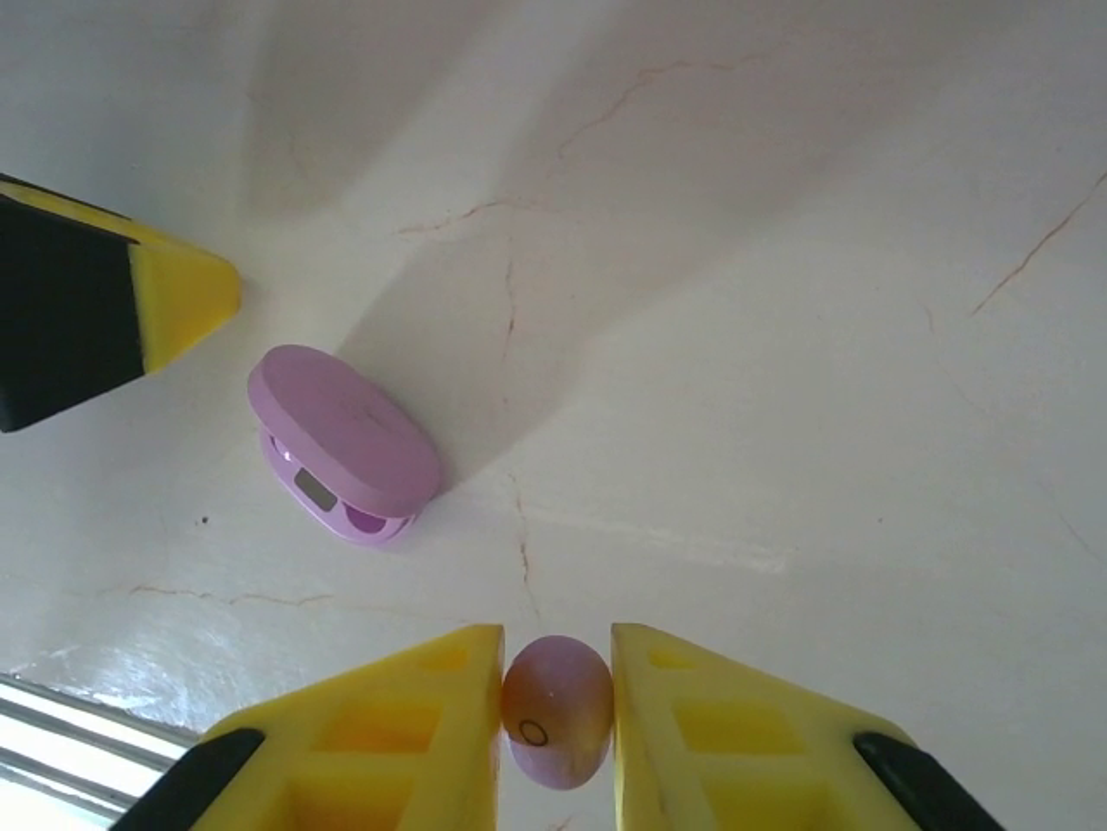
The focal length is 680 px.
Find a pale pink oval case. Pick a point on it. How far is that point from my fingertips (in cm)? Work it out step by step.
Where the fingertips would meet: pixel (559, 658), depth ≈ 9.4 cm
Pale pink oval case: pixel (343, 449), depth ≈ 17.7 cm
Forward = object depth − fingertip depth = 17.7 − 9.4 = 8.3 cm
Right of the fingertips ≈ -5.5 cm
Down from the fingertips ≈ -2.5 cm
Straight-line distance = √(forward² + right² + down²) = √(8.3² + (-5.5)² + (-2.5)²) = 10.3 cm
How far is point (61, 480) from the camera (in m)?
0.270
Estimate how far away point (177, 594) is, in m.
0.269
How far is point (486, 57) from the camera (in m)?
0.185
